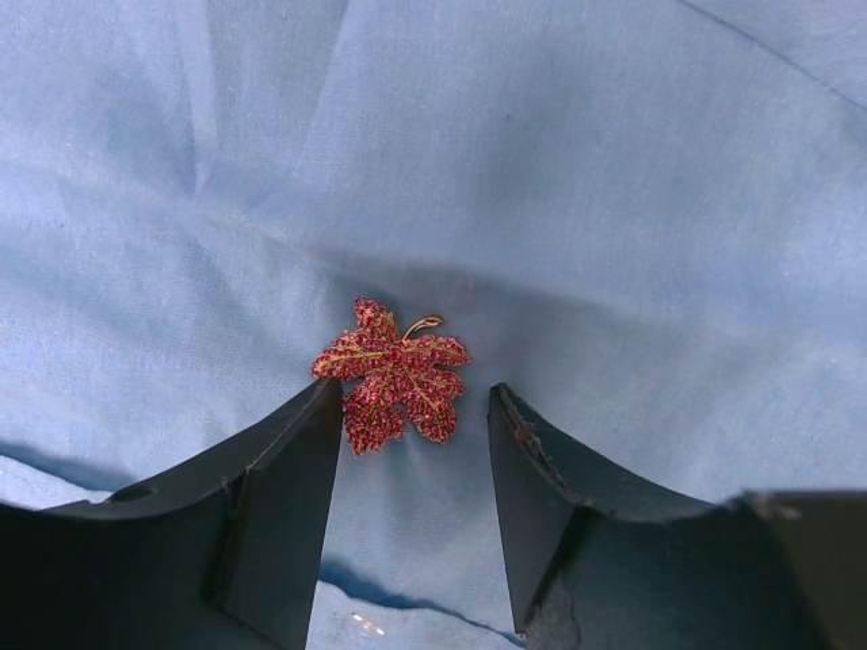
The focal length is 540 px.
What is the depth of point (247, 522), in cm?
7.6
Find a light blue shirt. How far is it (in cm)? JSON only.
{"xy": [610, 203], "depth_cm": 13.1}
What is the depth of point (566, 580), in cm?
6.3
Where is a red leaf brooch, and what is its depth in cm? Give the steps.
Location: (394, 378)
Opposite edges: (313, 365), (454, 399)
Size in the image = sqrt((454 - 313)^2 + (399 - 365)^2) = 145 px
Real size: about 4.0 cm
Distance = focal length * real size / size in the image = 540 * 4.0 / 145 = 14.9 cm
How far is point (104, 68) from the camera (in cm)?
13.2
